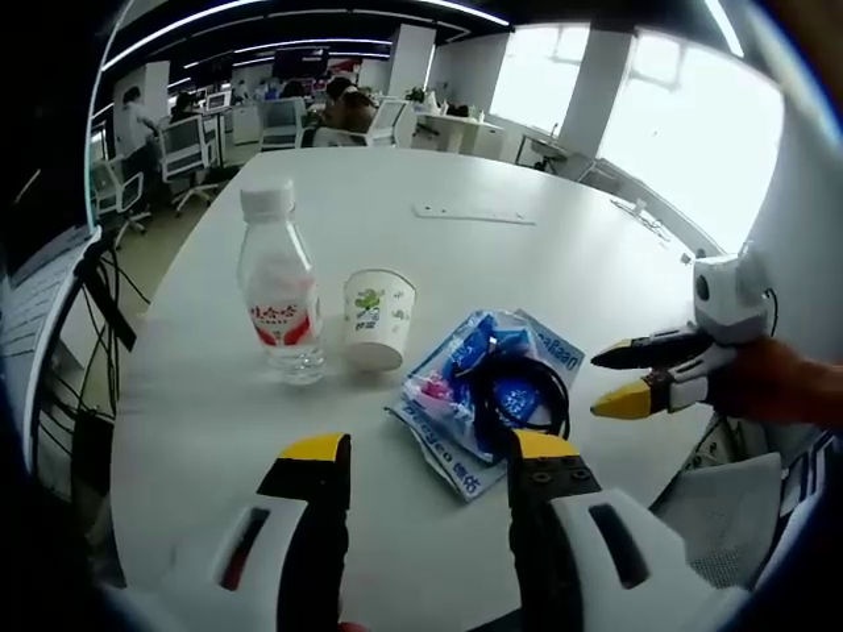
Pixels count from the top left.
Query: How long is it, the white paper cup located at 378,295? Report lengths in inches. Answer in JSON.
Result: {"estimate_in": 3.7}
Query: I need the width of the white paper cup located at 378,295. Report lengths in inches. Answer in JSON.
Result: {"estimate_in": 2.2}
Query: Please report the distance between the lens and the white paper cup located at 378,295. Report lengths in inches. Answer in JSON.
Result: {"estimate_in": 9.5}
